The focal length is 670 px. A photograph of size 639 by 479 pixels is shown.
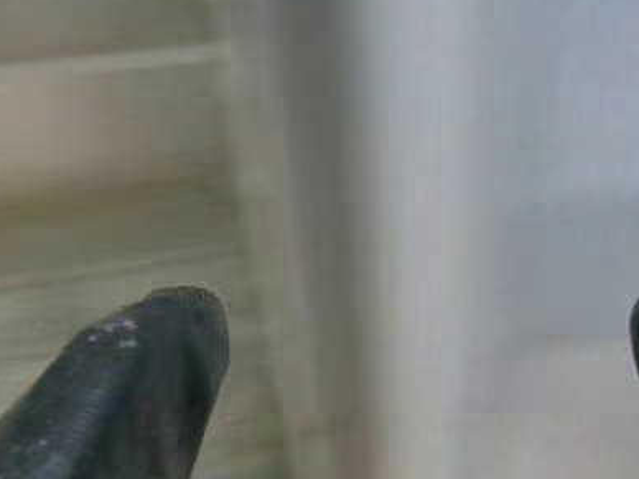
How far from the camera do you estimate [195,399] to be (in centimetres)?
8.5

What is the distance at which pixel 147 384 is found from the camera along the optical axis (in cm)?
7.3

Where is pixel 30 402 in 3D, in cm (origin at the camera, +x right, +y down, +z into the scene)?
(-2.8, 1.6, 6.6)

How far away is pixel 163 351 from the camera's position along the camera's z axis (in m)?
0.078

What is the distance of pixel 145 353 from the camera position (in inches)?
2.96

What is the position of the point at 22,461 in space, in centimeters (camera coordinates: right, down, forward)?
(-2.6, 1.9, 6.0)

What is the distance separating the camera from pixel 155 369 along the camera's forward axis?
7.5cm

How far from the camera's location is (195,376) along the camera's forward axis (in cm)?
8.5

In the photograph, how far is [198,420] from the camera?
87mm

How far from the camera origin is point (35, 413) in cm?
6.5

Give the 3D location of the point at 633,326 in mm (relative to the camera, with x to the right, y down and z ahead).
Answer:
(48, 13, 97)

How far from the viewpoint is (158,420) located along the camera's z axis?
0.075 meters
